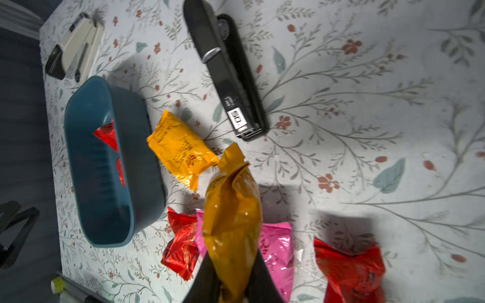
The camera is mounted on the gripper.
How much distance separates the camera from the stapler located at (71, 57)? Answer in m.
0.348m.
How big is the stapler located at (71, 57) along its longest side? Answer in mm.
135mm.
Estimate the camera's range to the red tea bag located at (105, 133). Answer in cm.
Estimated at 30.2cm.
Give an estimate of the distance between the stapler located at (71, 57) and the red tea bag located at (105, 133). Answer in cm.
~18.8cm
